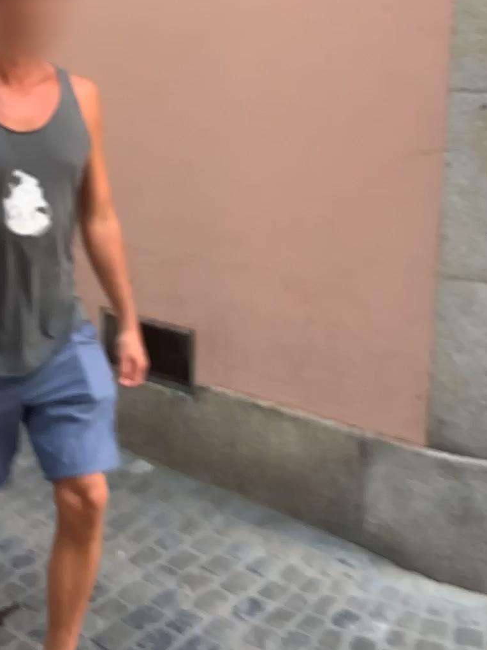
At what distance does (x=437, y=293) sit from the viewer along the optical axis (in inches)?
115

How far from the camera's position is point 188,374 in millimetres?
3575

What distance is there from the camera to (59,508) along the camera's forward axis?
2422mm

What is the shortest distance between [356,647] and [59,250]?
1.30 m

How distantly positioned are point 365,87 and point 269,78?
0.34 meters

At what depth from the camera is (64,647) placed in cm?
250

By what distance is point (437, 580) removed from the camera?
308cm

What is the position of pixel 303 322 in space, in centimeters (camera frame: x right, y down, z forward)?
(19, -1, 321)

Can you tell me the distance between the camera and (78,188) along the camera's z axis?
2427 millimetres

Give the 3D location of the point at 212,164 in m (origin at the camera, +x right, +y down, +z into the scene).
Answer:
(-0.10, -0.52, 3.32)

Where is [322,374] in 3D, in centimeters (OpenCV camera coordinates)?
(24, 15, 321)

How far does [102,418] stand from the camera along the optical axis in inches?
95.3

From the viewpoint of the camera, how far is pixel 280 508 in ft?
11.2

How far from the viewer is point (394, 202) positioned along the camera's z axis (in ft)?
9.63
